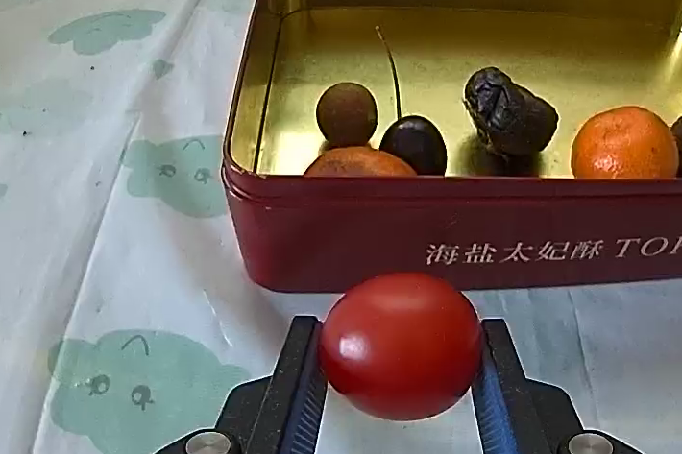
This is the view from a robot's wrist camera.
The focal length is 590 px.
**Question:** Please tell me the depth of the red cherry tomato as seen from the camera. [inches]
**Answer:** About 4.0 inches.

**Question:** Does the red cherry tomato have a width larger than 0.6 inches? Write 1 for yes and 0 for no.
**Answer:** 1

